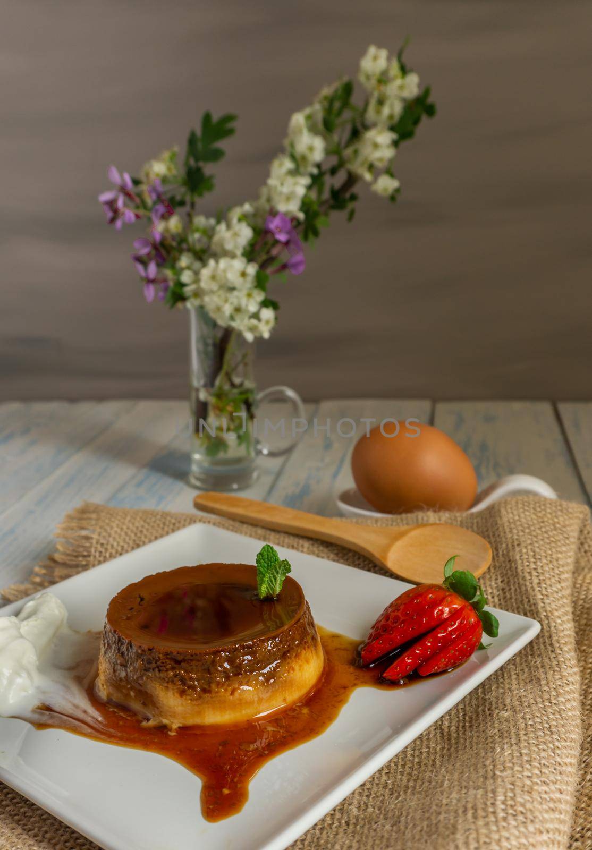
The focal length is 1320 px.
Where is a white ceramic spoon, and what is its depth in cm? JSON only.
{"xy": [482, 499], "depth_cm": 63.2}
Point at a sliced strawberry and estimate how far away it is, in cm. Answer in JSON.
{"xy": [409, 619], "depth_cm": 45.7}
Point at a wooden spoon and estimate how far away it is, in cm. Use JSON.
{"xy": [369, 542], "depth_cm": 54.4}
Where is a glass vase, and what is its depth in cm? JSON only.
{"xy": [227, 407], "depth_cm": 68.0}
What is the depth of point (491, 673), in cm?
46.0
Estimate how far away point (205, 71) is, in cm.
85.3
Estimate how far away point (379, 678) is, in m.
0.460
